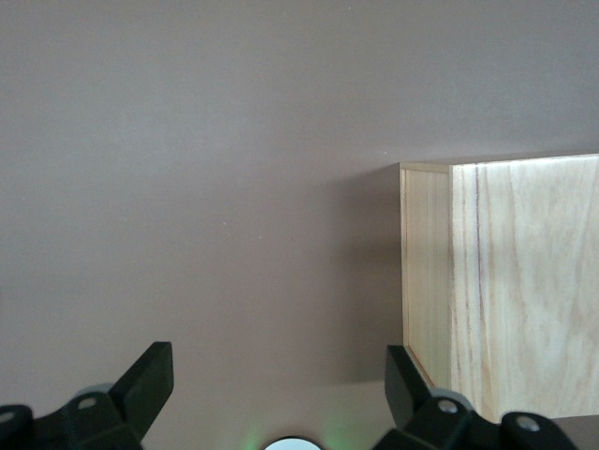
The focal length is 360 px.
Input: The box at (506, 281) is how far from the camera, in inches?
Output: 17.3 in.
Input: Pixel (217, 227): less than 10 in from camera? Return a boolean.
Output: False
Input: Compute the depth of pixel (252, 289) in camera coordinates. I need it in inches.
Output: 25.8 in.
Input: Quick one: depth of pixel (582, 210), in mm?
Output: 425 mm.
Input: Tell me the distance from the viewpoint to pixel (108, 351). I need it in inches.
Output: 26.3 in.
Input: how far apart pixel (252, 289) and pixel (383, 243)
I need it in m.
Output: 0.248 m.
